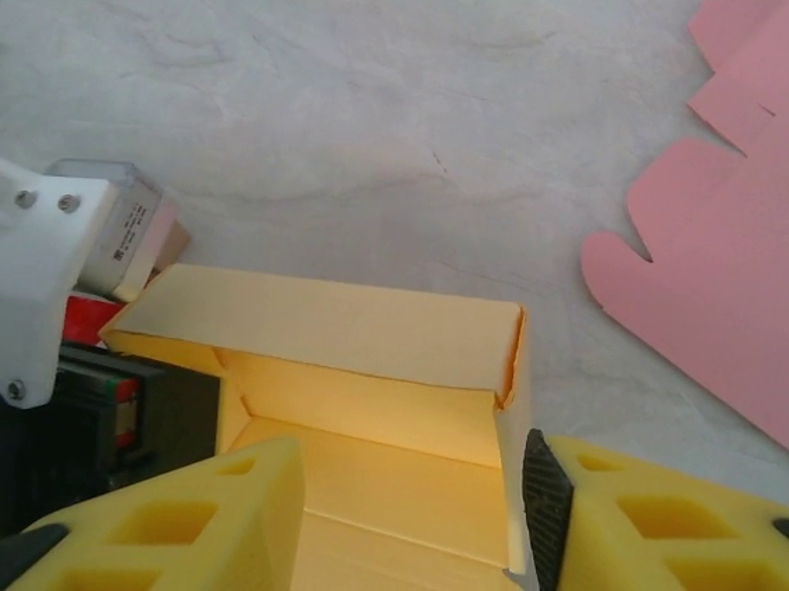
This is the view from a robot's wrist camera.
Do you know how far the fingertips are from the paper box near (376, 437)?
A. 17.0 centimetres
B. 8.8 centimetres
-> A
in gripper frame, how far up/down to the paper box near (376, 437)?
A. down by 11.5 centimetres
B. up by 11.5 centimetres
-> A
